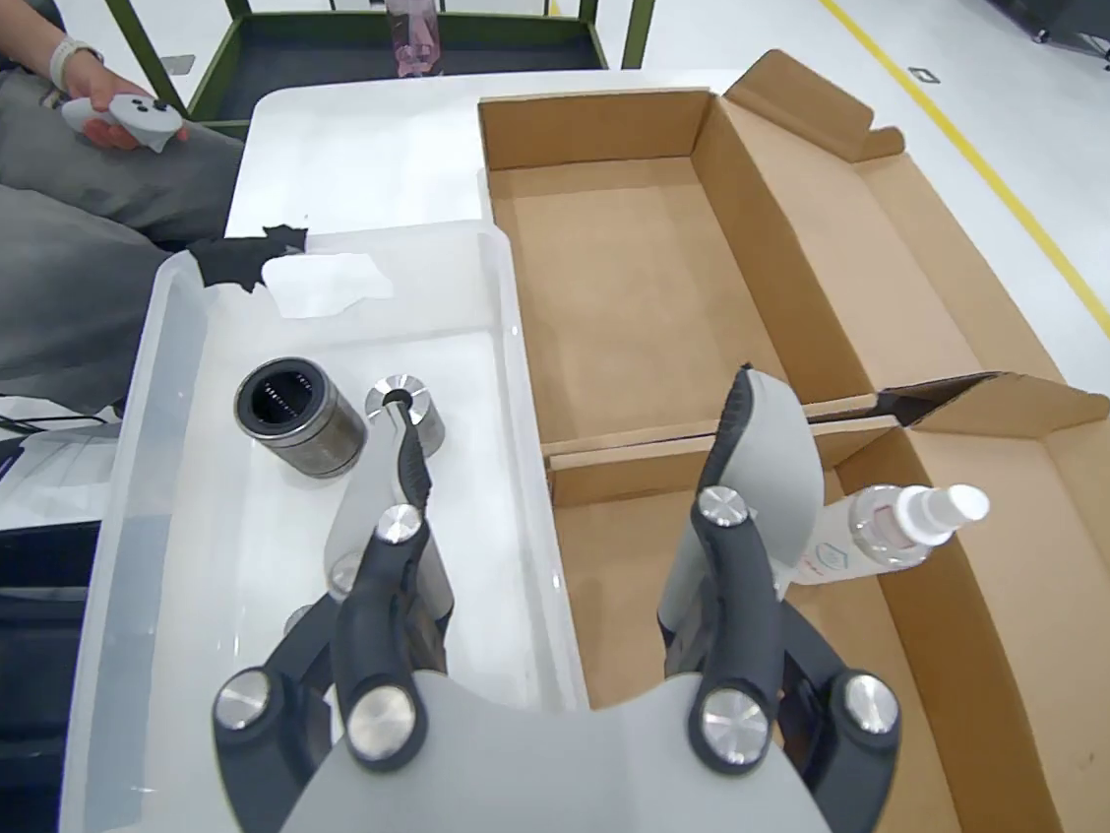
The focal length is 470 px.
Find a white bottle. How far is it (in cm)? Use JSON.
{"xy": [882, 529], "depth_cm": 20.2}
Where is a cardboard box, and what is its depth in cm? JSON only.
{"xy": [685, 236], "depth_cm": 41.3}
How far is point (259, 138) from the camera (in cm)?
44.6
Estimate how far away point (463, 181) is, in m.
0.431
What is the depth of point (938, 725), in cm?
24.9
